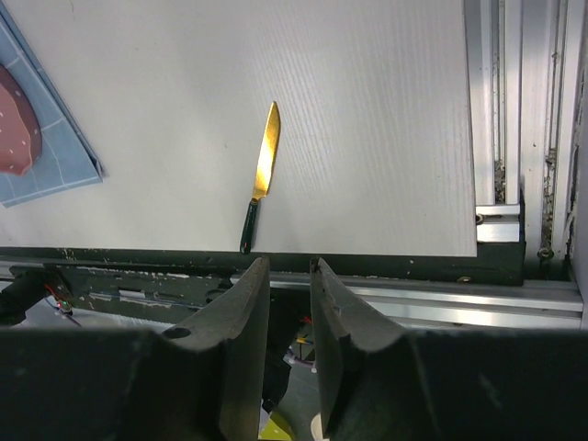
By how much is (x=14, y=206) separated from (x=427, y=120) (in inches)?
28.41

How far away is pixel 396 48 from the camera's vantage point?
0.269 m

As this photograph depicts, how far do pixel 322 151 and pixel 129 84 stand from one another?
230 millimetres

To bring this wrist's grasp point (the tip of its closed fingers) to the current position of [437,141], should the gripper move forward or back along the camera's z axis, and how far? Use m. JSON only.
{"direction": "forward", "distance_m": 0.142}

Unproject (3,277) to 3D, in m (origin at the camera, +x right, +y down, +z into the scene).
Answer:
(-0.688, 0.131, 0.840)

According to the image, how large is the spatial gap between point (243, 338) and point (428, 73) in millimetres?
263

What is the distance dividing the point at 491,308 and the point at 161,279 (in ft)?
1.520

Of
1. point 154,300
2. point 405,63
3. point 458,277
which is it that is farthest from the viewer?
point 154,300

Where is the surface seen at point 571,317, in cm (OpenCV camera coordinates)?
(25.4, 8.8, 32.5)

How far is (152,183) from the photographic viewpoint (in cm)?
46.3

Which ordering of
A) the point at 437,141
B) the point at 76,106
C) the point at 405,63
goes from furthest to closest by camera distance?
1. the point at 76,106
2. the point at 437,141
3. the point at 405,63

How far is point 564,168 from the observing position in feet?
1.014

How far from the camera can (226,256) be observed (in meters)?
0.492

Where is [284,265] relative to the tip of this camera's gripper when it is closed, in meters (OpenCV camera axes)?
(-0.010, 0.039, 0.310)

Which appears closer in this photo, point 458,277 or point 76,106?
point 458,277

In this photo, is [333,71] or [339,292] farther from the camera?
[333,71]

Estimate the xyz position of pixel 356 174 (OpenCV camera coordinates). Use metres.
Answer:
(0.058, -0.045, 0.338)

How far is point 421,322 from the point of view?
1.313ft

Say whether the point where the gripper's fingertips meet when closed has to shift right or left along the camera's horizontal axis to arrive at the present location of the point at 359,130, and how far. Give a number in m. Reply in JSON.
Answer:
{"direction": "right", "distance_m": 0.059}

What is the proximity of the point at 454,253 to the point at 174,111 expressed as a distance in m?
0.322

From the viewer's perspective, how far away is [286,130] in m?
0.343

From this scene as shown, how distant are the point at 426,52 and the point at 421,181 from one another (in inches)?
4.11

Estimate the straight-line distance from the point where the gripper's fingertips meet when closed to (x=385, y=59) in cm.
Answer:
20.4

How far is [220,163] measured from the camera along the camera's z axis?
39.7cm

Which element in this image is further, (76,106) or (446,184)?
(76,106)

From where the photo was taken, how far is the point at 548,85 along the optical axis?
11.07 inches

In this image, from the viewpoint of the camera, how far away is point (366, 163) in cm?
32.7
